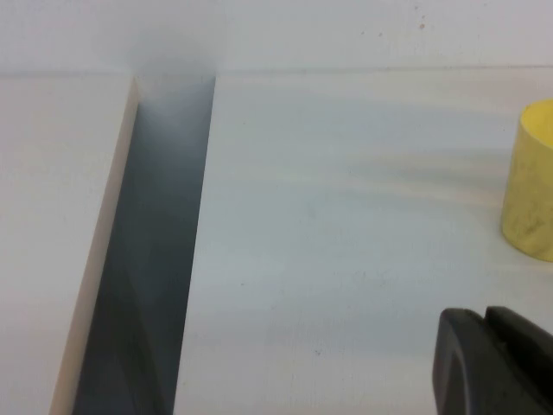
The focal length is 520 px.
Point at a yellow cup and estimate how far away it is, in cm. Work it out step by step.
Pixel: (531, 185)
Endpoints: (527, 105), (527, 253)
Size in the image = 253 - 105 = 148 px
Physical size ≈ 9.4 cm
Depth = focal length · physical size / size in the image = 520 · 9.4 / 148 = 33.0 cm
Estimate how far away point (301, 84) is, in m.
0.539
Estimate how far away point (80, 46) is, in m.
0.534
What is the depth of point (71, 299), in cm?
32.6
